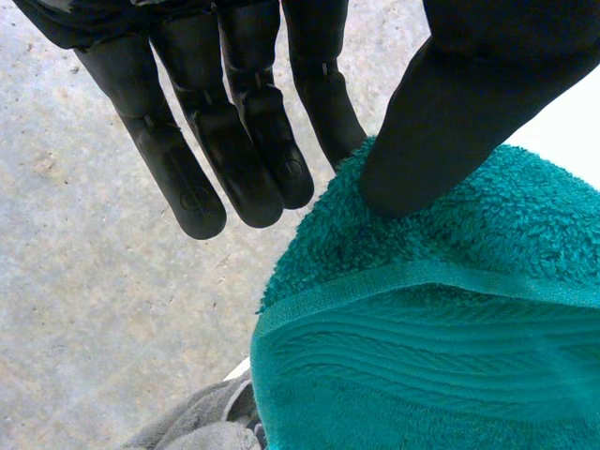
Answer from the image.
1. How far off is the surface at (101, 384) from the surface at (35, 81)? No need to be exact.
44 cm
2. How far off is the surface at (192, 312) from the surface at (85, 255)? No need to be exact.
17 cm
3. How far off is the surface at (43, 201) from the surface at (222, 340)? No need to be exact.
33 cm
4. Report the depth value at the surface at (85, 255). No need to be exact.
52 cm
5. What's the depth to the surface at (43, 201)? No need to be exact.
51 cm
6. Please tell me the depth of the surface at (127, 364) as seen from the camera. No need to be exact.
54 cm
7. Find the distance between the surface at (222, 340) and the camera. No need to be exact.
58 cm
8. Please tell me the depth of the surface at (101, 384) as seen from the camera. No need to be exact.
53 cm
